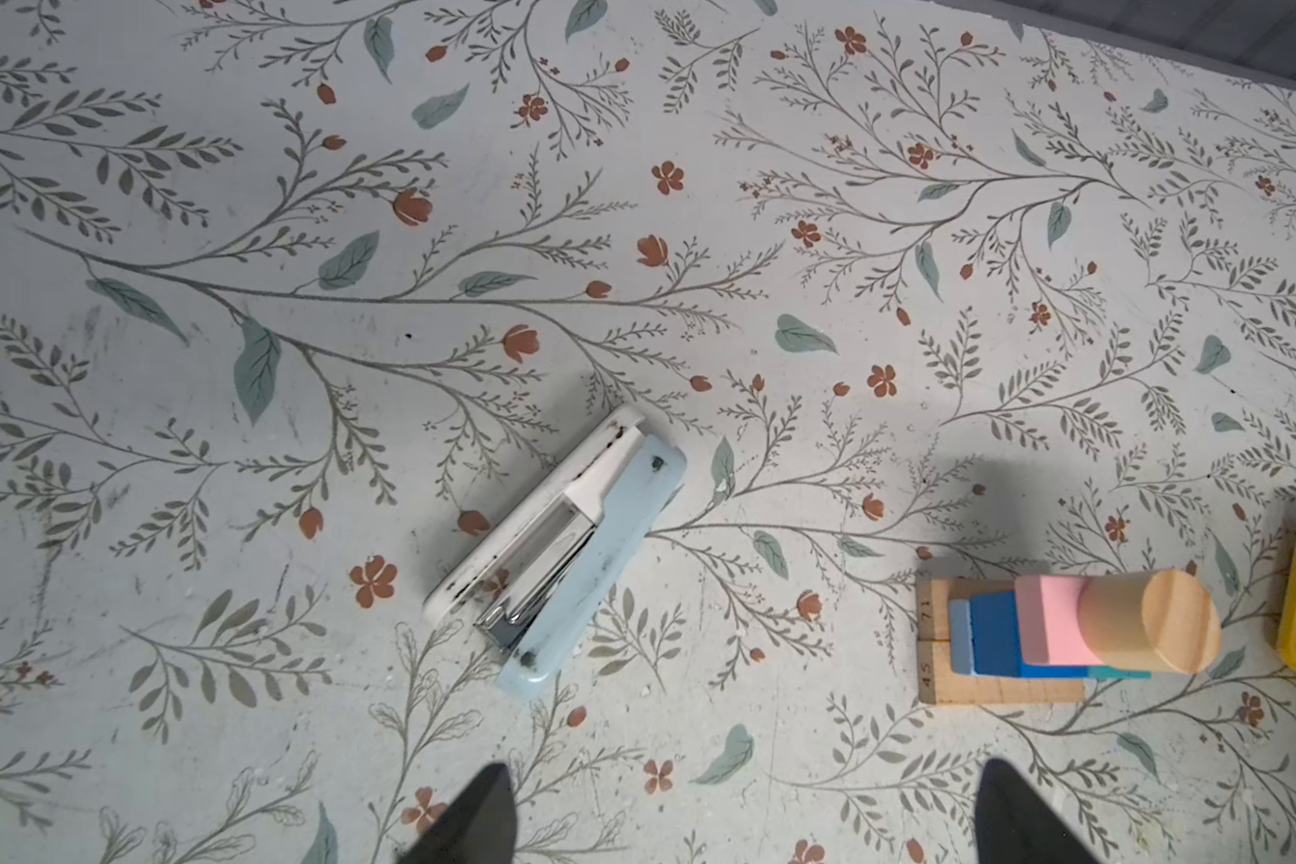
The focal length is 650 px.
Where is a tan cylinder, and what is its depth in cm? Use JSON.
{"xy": [1146, 613], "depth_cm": 20.7}
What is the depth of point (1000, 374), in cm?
34.4
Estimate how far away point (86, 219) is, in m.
0.25
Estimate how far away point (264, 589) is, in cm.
23.7
